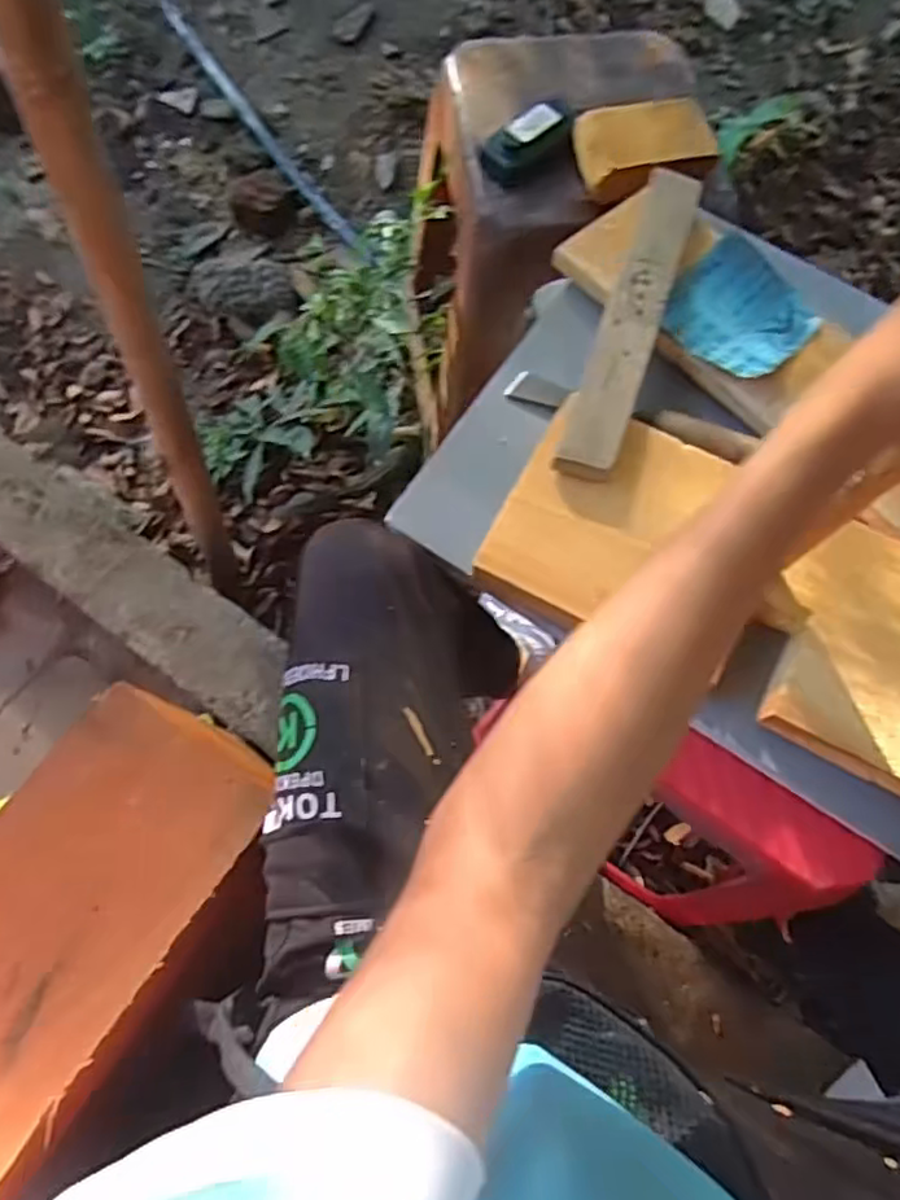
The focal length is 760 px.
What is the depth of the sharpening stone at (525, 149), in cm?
69.9
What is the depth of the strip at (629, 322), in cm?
59.1
